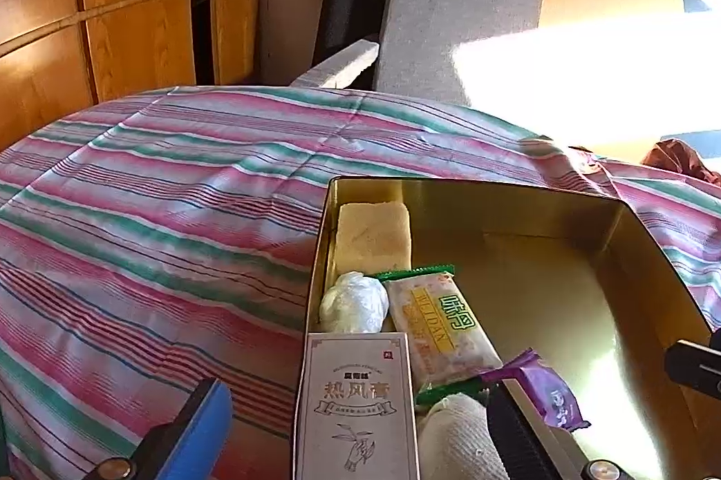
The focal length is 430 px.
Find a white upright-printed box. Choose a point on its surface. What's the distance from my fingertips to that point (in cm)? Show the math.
Where the fingertips would meet: pixel (356, 380), depth ≈ 13.1 cm
White upright-printed box: pixel (357, 429), depth ≈ 17.6 cm
Ahead = object depth - fingertip depth = 17.6 - 13.1 = 4.5 cm
Right of the fingertips ≈ 0.1 cm
Down from the fingertips ≈ 3.5 cm
Distance = sqrt(ahead^2 + right^2 + down^2) = sqrt(4.5^2 + 0.1^2 + 3.5^2) = 5.7 cm
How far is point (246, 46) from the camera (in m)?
1.20
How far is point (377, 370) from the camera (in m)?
0.20
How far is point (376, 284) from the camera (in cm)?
27.9
